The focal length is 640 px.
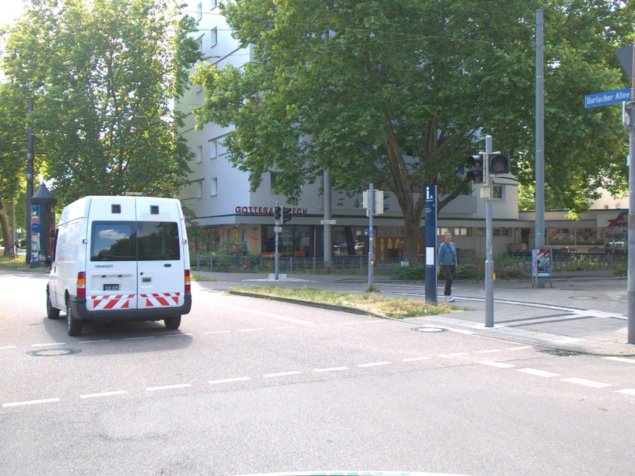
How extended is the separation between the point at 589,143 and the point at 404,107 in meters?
7.78

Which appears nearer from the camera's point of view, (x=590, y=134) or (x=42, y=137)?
(x=590, y=134)

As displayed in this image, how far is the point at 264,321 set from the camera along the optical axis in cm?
1346

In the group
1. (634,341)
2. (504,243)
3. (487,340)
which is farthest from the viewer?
(504,243)

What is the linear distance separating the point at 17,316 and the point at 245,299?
636 cm

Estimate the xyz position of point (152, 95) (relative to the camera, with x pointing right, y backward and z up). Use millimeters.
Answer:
(-11702, -45453, 9605)

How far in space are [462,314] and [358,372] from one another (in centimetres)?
654

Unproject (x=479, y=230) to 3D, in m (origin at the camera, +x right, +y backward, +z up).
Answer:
(14.03, -55.28, 0.64)

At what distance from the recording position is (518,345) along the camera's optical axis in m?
10.3

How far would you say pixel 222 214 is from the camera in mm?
48044

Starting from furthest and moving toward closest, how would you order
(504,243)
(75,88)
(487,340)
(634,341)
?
(504,243) > (75,88) > (487,340) > (634,341)

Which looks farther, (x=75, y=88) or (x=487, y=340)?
(x=75, y=88)

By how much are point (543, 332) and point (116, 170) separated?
4056 cm

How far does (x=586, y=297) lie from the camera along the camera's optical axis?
1670cm

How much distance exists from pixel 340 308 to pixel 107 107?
138 ft

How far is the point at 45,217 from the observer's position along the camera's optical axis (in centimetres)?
4141

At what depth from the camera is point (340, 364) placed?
8678 mm

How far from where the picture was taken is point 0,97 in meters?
49.2

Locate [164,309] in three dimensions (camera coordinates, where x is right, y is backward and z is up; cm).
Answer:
(-250, -1055, -112)

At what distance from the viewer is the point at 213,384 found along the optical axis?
24.6ft

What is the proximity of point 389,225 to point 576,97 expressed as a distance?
2618 centimetres

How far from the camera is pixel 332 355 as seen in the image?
9412 millimetres
